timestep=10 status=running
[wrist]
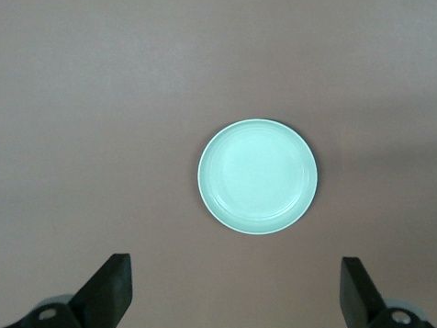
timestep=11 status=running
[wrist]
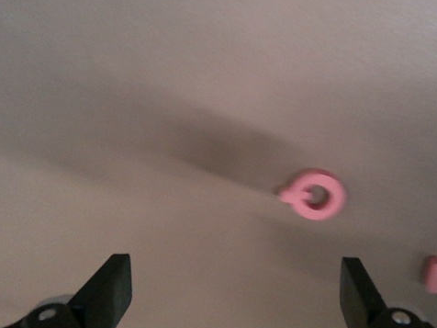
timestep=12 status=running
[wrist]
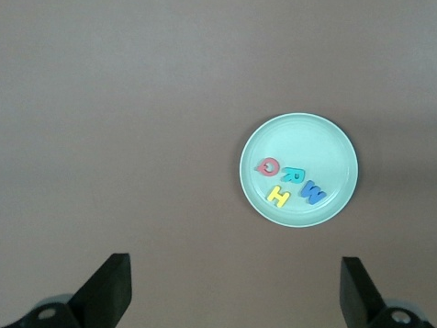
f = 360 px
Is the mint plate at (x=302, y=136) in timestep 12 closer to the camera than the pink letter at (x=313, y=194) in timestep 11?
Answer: no
